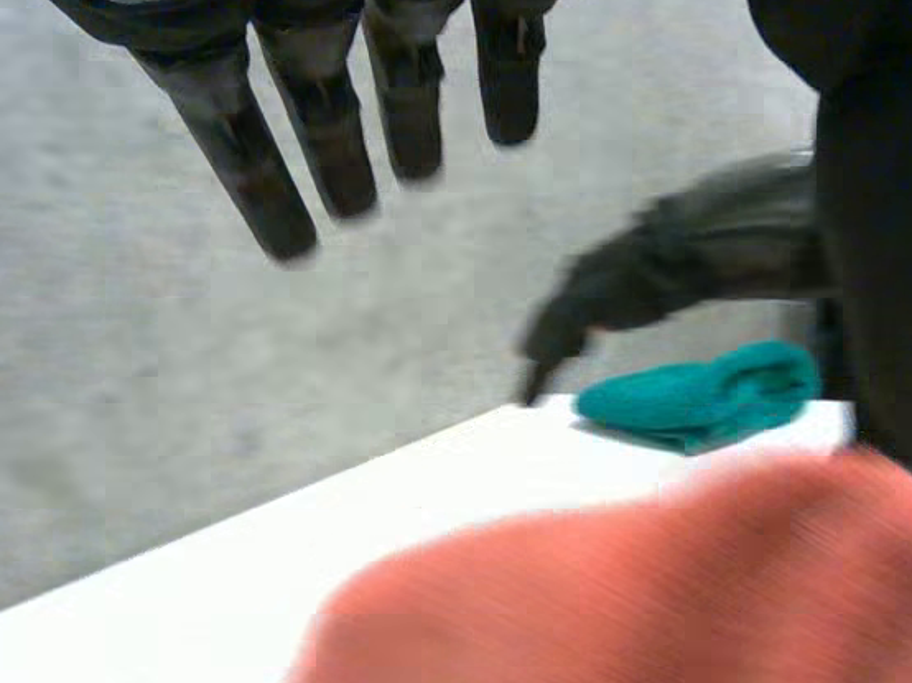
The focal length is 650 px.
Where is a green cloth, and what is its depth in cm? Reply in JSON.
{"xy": [698, 394], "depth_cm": 60.0}
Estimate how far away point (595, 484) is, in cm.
57.9
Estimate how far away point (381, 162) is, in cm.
80.3
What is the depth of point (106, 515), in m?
0.605
